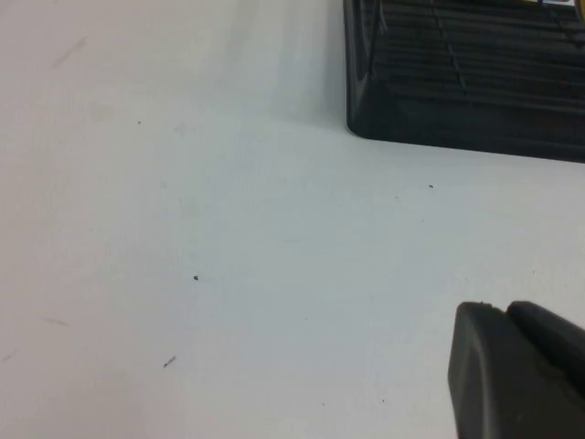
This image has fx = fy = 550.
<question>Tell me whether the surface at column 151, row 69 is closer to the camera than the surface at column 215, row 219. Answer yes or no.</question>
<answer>No</answer>
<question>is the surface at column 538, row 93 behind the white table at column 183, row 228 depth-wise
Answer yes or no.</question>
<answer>Yes</answer>
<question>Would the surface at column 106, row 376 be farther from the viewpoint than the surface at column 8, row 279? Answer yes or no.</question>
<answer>No</answer>
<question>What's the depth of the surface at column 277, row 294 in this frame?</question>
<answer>294 millimetres</answer>
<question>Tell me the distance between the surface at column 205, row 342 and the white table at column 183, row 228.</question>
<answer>81 millimetres</answer>
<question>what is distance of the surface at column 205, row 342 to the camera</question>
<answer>272 millimetres</answer>
